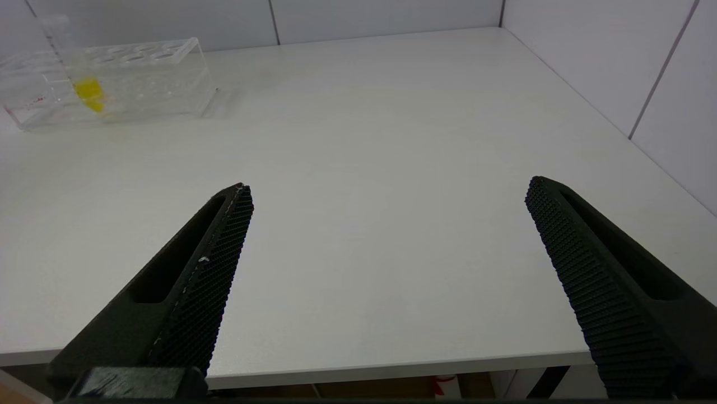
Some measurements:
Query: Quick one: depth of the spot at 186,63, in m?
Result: approximately 0.467 meters
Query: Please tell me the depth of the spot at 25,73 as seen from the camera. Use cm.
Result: approximately 45.7 centimeters
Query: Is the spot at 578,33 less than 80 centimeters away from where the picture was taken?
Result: yep
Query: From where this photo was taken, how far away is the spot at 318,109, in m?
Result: approximately 0.488 meters
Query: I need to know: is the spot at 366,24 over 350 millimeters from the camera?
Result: yep
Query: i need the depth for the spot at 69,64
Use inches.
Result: approximately 17.6 inches
